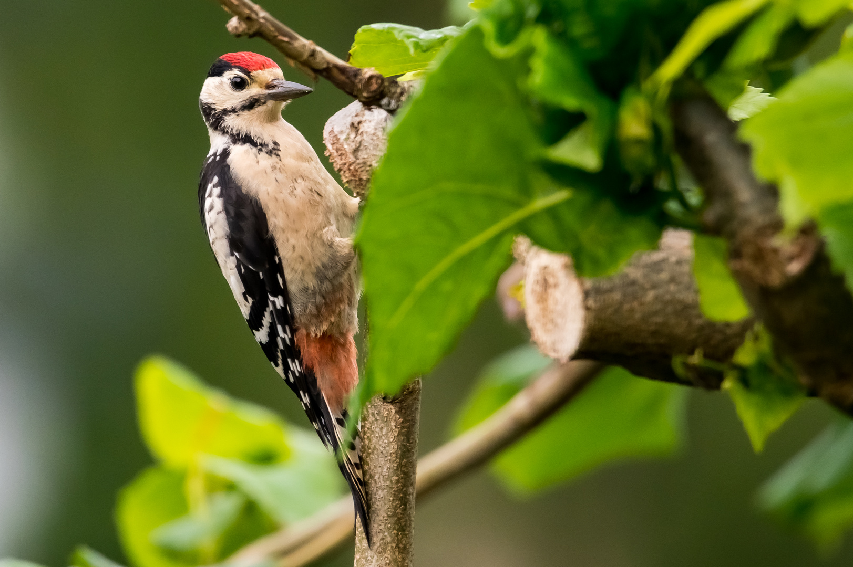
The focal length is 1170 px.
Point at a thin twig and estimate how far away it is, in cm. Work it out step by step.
Pixel: (430, 465)
Edge pixels: (233, 565), (602, 368)
Span in the image = √((602 − 233)² + (565 − 368)²) = 418 px
Real span ≈ 16.9 cm
Distance = focal length × real span ÷ span in the image = 1170 × 16.9 ÷ 418 = 47.3 cm
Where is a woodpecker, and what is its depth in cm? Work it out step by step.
Pixel: (284, 243)
Edge pixels: (229, 55), (366, 533)
Span in the image = √((366 − 229)² + (533 − 55)²) = 497 px
Real span ≈ 21.5 cm
Distance = focal length × real span ÷ span in the image = 1170 × 21.5 ÷ 497 = 50.6 cm
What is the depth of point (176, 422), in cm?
51.1
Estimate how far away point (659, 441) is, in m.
0.532
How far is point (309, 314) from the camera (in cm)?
50.4
